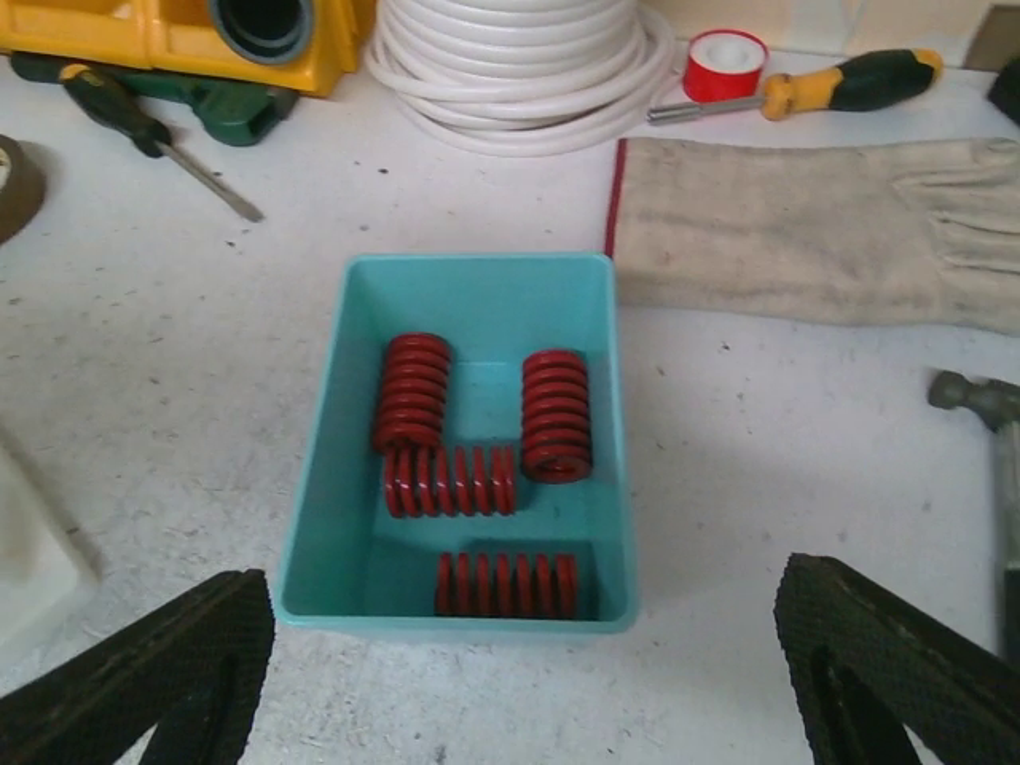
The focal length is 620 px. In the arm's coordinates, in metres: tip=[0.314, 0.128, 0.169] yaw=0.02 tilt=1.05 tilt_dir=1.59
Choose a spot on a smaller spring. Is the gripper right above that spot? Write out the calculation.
Smaller spring: at (504, 590)
Where the gripper would land: (518, 702)
Offset right in the image ≈ -0.004 m
Offset up in the image ≈ 0.033 m
Image right, in the arm's axes = (cos(yaw), sin(yaw)) = (cos(0.02), sin(0.02)) = (1.000, 0.020)
Image up, in the arm's axes = (-sin(yaw), cos(yaw)) = (-0.020, 1.000)
Move = offset right × image right + offset up × image up = -0.004 × (1.000, 0.020) + 0.033 × (-0.020, 1.000) = (-0.005, 0.033) m
Target = tip + move = (0.314, 0.128) + (-0.005, 0.033) = (0.309, 0.161) m
Length of the move = √((-0.005)² + 0.033²) = 0.033 m
Lined up (within 0.02 m)? 0.033 ≥ 0.02, so no
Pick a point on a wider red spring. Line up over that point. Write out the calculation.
Wider red spring: at (558, 418)
Where the gripper would land: (518, 702)
Offset right in the image ≈ 0.017 m
Offset up in the image ≈ 0.102 m
Image right, in the arm's axes = (cos(yaw), sin(yaw)) = (cos(0.02), sin(0.02)) = (1.000, 0.020)
Image up, in the arm's axes = (-sin(yaw), cos(yaw)) = (-0.020, 1.000)
Move = offset right × image right + offset up × image up = 0.017 × (1.000, 0.020) + 0.102 × (-0.020, 1.000) = (0.015, 0.102) m
Target = tip + move = (0.314, 0.128) + (0.015, 0.102) = (0.329, 0.230) m
Length of the move = √(0.015² + 0.102²) = 0.103 m
Lined up before the move (within 0.02 m)? 0.103 ≥ 0.02, so no
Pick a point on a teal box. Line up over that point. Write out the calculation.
Teal box: at (359, 564)
Where the gripper would land: (518, 702)
Offset right in the image ≈ -0.062 m
Offset up in the image ≈ 0.047 m
Image right, in the arm's axes = (cos(yaw), sin(yaw)) = (cos(0.02), sin(0.02)) = (1.000, 0.020)
Image up, in the arm's axes = (-sin(yaw), cos(yaw)) = (-0.020, 1.000)
Move = offset right × image right + offset up × image up = -0.062 × (1.000, 0.020) + 0.047 × (-0.020, 1.000) = (-0.063, 0.046) m
Target = tip + move = (0.314, 0.128) + (-0.063, 0.046) = (0.251, 0.174) m
Length of the move = √((-0.063)² + 0.046²) = 0.078 m
Lined up before the move (within 0.02 m)? 0.078 ≥ 0.02, so no
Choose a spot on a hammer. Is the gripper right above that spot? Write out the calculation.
Hammer: at (993, 399)
Where the gripper would land: (518, 702)
Offset right in the image ≈ 0.210 m
Offset up in the image ≈ 0.117 m
Image right, in the arm's axes = (cos(yaw), sin(yaw)) = (cos(0.02), sin(0.02)) = (1.000, 0.020)
Image up, in the arm's axes = (-sin(yaw), cos(yaw)) = (-0.020, 1.000)
Move = offset right × image right + offset up × image up = 0.210 × (1.000, 0.020) + 0.117 × (-0.020, 1.000) = (0.208, 0.121) m
Target = tip + move = (0.314, 0.128) + (0.208, 0.121) = (0.522, 0.249) m
Length of the move = √(0.208² + 0.121²) = 0.241 m
Lined up (within 0.02 m)? 0.241 ≥ 0.02, so no
